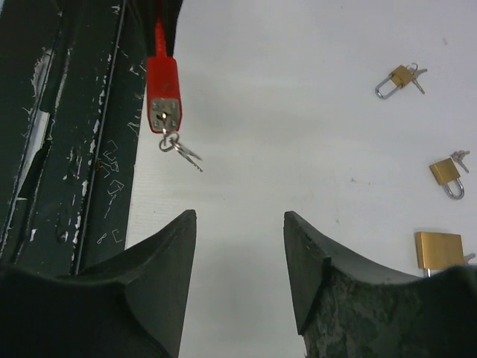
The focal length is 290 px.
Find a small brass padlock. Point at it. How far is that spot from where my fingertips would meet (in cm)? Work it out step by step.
Where the fingertips would meet: at (239, 218), depth: about 14.9 cm
Small brass padlock: at (444, 171), depth: about 40.5 cm
Forward = object depth - fingertip depth = 40.5 - 14.9 = 25.6 cm
Right of the fingertips: about 28.6 cm
Down from the fingertips: about -3.4 cm
Total distance = sqrt(forward^2 + right^2 + down^2) = sqrt(25.6^2 + 28.6^2 + (-3.4)^2) = 38.5 cm
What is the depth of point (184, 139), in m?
0.336
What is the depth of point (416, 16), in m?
0.518
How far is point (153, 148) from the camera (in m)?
0.324
